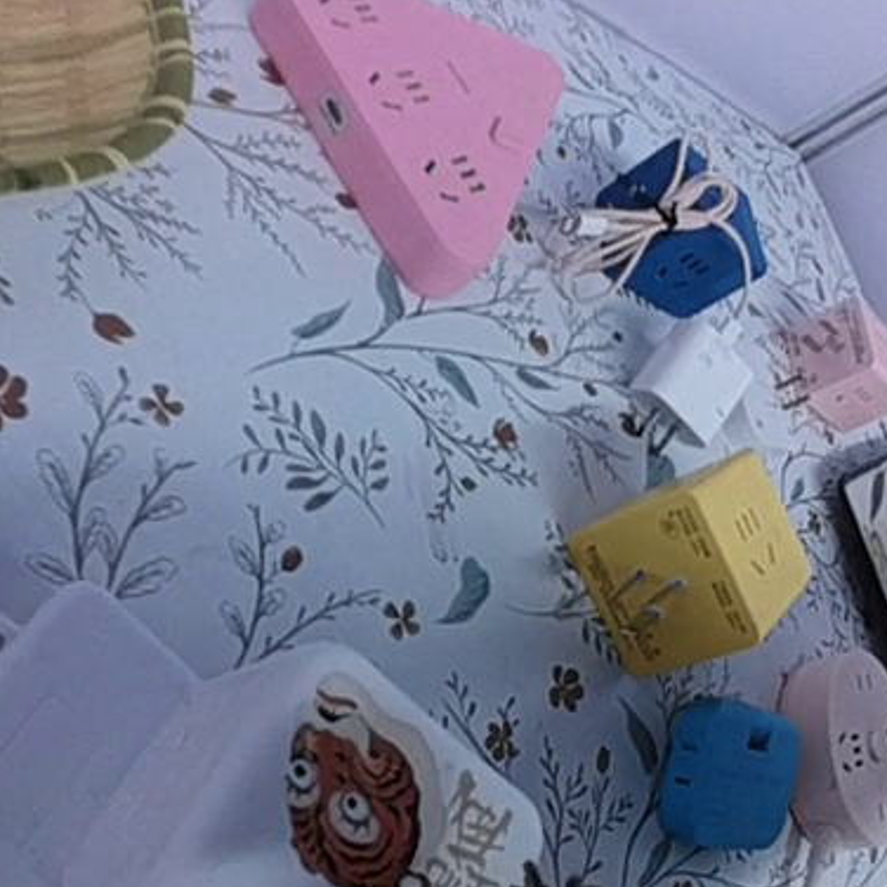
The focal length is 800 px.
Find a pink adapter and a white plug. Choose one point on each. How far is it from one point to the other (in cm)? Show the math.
Pink adapter: pixel (428, 104), depth ≈ 26.8 cm
White plug: pixel (694, 380), depth ≈ 34.0 cm
Offset across the image ≈ 14.2 cm
Depth offset = 34.0 - 26.8 = 7.2 cm
Straight-line distance = sqrt(offset across the image^2 + depth offset^2) = sqrt(14.2^2 + 7.2^2) = 15.9 cm
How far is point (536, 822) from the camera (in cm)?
13.1
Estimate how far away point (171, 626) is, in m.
0.18
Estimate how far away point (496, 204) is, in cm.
27.6
